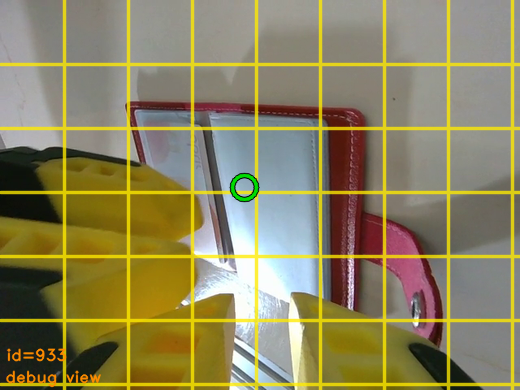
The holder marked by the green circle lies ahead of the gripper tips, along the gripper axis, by 70 millimeters.
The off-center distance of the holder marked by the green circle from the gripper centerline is 9 millimeters left.
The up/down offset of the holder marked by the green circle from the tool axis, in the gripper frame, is 6 millimeters up.
